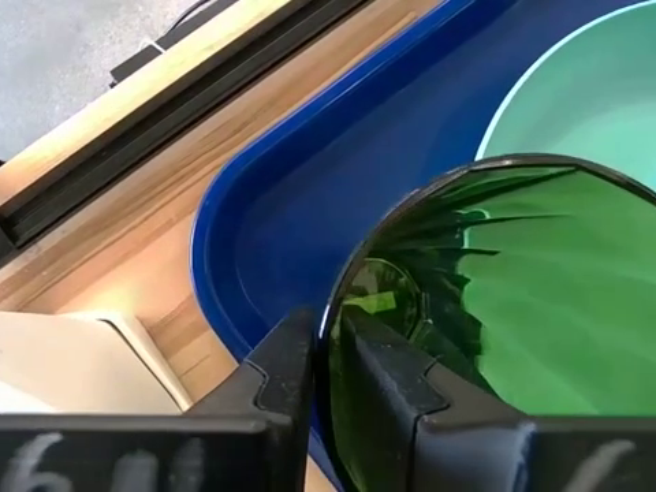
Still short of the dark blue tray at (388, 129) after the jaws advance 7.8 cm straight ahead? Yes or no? Yes
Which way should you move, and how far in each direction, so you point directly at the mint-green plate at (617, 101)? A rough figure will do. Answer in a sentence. Lining the jaws up with the mint-green plate requires a translation of 17 cm to the right and 5 cm up.
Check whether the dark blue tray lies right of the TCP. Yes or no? Yes
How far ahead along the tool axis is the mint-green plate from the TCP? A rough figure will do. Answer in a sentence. The axial distance from the jaws to the mint-green plate is 16 cm.
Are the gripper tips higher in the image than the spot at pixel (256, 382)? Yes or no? Yes.
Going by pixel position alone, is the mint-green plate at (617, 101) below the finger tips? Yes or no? No.
